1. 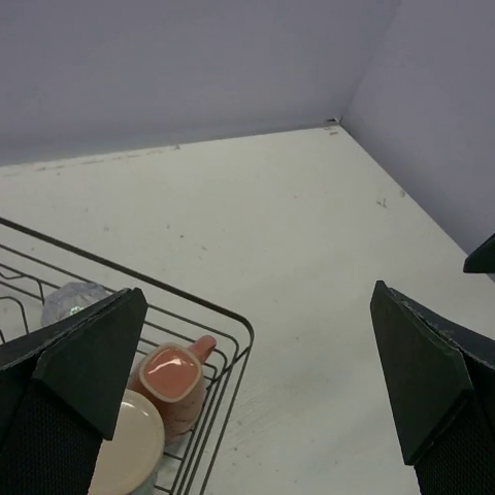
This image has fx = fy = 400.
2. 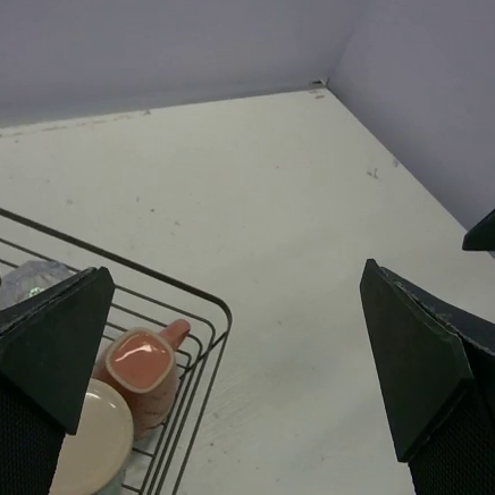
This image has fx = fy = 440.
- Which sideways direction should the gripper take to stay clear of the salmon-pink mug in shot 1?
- right
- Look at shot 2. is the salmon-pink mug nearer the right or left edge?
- left
